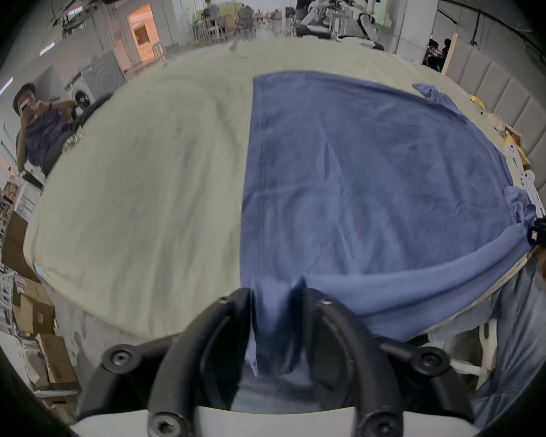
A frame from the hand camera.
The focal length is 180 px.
<question>Compared to the spot at pixel (299, 182), how much farther from the lens is the spot at pixel (335, 86)? (in metres) Use a full sentence.</question>
<answer>Compared with the spot at pixel (299, 182), the spot at pixel (335, 86) is farther from the lens by 0.092 m.</answer>
<question>Compared to the spot at pixel (212, 191), how much farther from the lens is the spot at pixel (316, 73)? (in metres) Use a full sentence.</question>
<answer>Compared with the spot at pixel (212, 191), the spot at pixel (316, 73) is farther from the lens by 0.122 m.</answer>
<question>If I drew a straight line from the spot at pixel (260, 178) to the spot at pixel (364, 153), how long would it be? (in metres) Use a full sentence.</question>
<answer>The distance of the spot at pixel (260, 178) from the spot at pixel (364, 153) is about 0.133 m.</answer>
<question>i need the depth for the spot at pixel (364, 153)
(in metres) Use a full sentence.</question>
<answer>The camera depth at the spot at pixel (364, 153) is 0.194 m.</answer>
<question>Give me the direct distance from the spot at pixel (335, 86) to the spot at pixel (299, 182). (in metres) Use a full sentence.</question>
<answer>Going straight from the spot at pixel (335, 86) to the spot at pixel (299, 182) covers 0.256 m.</answer>
